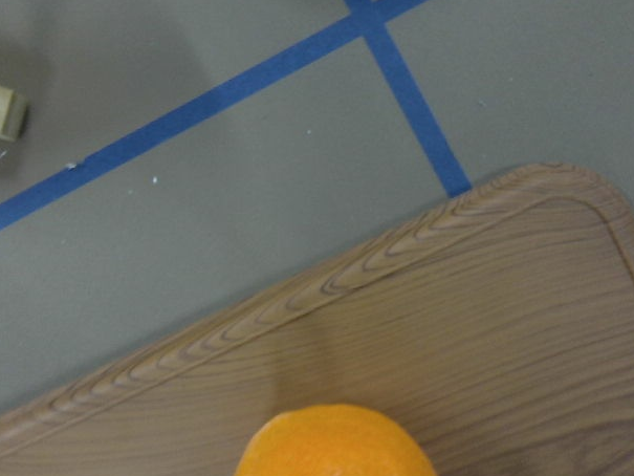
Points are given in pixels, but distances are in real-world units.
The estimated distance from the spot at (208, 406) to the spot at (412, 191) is 11.5 centimeters.
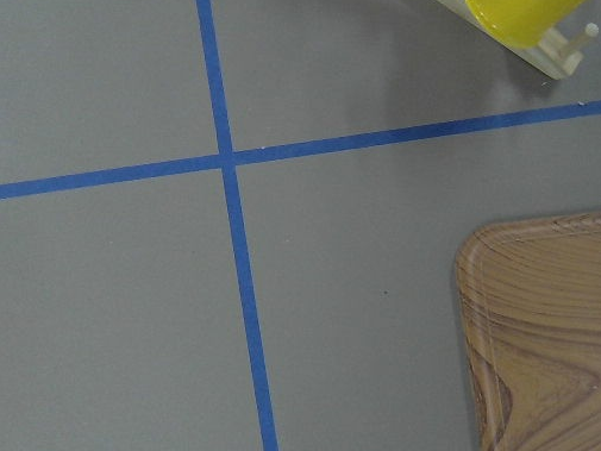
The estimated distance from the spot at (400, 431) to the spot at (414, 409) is 1.8 centimeters.
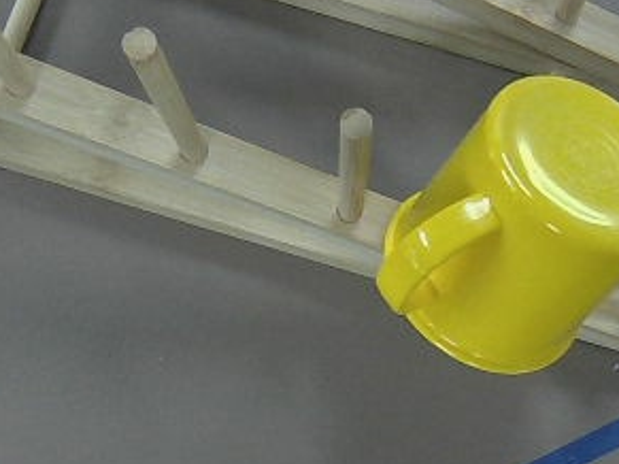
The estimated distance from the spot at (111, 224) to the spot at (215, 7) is 10.1 centimeters.
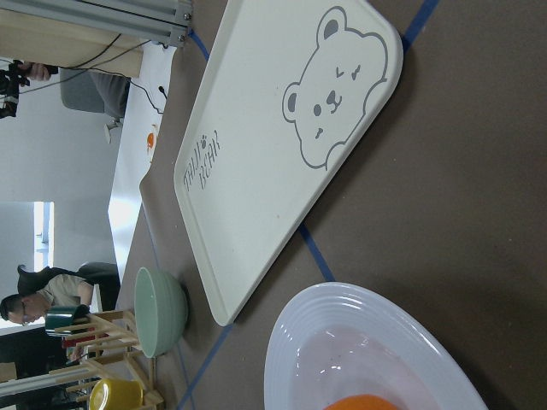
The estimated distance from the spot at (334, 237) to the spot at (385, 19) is 15.9 centimeters.
